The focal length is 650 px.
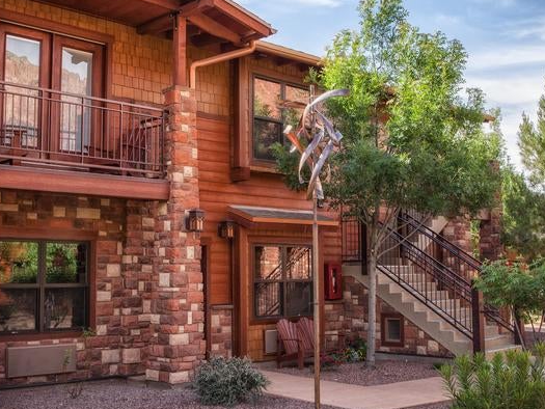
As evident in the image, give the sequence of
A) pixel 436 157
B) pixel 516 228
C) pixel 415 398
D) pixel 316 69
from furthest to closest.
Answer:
pixel 516 228
pixel 316 69
pixel 436 157
pixel 415 398

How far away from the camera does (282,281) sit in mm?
13360

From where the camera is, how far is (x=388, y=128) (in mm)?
11903

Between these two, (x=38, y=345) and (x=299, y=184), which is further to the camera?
(x=299, y=184)

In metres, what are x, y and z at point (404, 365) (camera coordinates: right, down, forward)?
(2.55, 3.13, 12.59)

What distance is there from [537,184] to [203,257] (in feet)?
37.6

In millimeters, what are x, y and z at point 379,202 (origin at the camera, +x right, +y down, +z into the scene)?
(1937, -28, 11783)

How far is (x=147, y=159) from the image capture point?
10.9 metres

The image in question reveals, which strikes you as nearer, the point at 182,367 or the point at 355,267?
the point at 182,367

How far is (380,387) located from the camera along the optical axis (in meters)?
10.3

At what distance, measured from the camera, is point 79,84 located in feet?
35.9

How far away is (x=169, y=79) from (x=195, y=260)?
3.58m

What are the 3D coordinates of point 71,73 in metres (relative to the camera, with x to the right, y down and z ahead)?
(-3.37, -2.20, 10.84)

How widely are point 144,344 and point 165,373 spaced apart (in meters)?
0.98

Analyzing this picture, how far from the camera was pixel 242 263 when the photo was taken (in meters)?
12.4

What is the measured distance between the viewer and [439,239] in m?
14.8

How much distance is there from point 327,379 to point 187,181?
163 inches

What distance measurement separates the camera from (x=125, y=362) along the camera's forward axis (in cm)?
1073

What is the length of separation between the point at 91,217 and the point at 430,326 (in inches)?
266

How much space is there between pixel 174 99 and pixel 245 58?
2842 millimetres

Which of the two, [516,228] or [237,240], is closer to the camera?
[237,240]

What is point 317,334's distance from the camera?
6.75 metres

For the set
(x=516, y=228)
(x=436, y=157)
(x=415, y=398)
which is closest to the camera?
(x=415, y=398)
